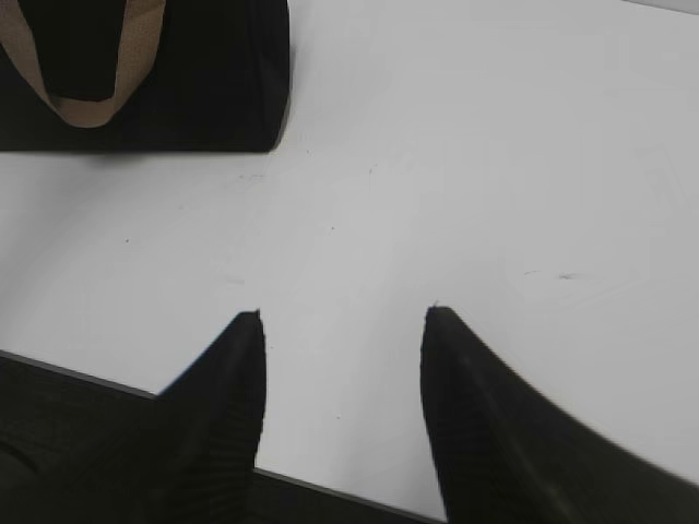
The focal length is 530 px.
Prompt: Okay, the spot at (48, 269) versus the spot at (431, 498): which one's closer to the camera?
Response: spot at (431, 498)

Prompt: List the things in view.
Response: A white table, a black bag with a tan strap, and two dark gripper fingers are in view.

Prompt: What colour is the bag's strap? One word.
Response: Tan

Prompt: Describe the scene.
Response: A mostly empty white tabletop with a few small dark marks fills most of the view. A black bag with a tan strap sits at the top left, partly out of frame. Two dark gripper fingers reach in from the bottom edge.

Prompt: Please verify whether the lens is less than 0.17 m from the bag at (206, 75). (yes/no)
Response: No

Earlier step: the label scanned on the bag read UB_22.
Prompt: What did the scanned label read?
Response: UB_22

